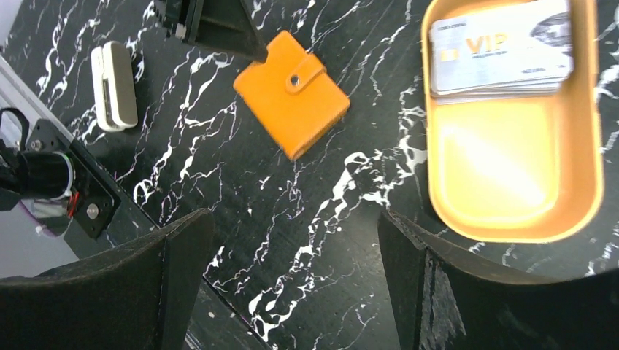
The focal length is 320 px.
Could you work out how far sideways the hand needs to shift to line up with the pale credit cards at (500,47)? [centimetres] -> right: 14.7
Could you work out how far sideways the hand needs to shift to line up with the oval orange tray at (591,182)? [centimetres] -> right: 18.8
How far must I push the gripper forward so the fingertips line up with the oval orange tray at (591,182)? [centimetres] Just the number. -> 4.1
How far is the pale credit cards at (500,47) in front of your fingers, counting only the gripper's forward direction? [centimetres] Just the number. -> 13.3
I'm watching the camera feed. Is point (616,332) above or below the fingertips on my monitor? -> below
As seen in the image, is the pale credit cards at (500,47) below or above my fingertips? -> above
